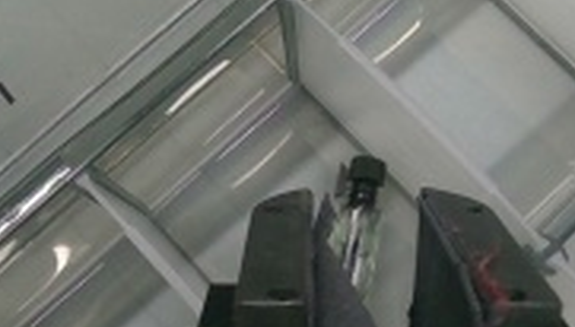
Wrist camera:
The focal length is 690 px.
Based on this photo, what's the distance between the point at (x=106, y=46) and the point at (x=179, y=204), in cm? Answer in a sentence.
A straight line from the point at (x=106, y=46) to the point at (x=179, y=204) would be 4.4 cm long.

distance from camera to the point at (x=382, y=65), in cm? Answer in a sentence.
The estimated depth of the point at (x=382, y=65) from the camera is 16.3 cm.

Estimate how far from the lens the point at (x=103, y=226) is. (Unit: cm) Answer in a sentence.
The distance from the camera to the point at (x=103, y=226) is 15.7 cm.

How far apart, point to point, are the point at (x=103, y=226) and the point at (x=382, y=65), in cm? Answer in a sentence.
The distance of the point at (x=103, y=226) from the point at (x=382, y=65) is about 7.5 cm.

How far would I have to move to get from the point at (x=319, y=131) to the point at (x=487, y=42) in a straight line, in cm? Answer in a sentence.
Measured point to point, the point at (x=319, y=131) and the point at (x=487, y=42) are 4.5 cm apart.

Say whether the point at (x=319, y=131) is located less than 12 cm from the camera that shot this. Yes or no?
no

I want to know how far the point at (x=185, y=131) is from the camera. (Unit: cm) Answer in a sentence.
The point at (x=185, y=131) has a depth from the camera of 16.1 cm.

What distance is the point at (x=487, y=42) from the camera at, in cm? Answer in a sentence.
Relative to the camera, the point at (x=487, y=42) sits at a depth of 16.4 cm.

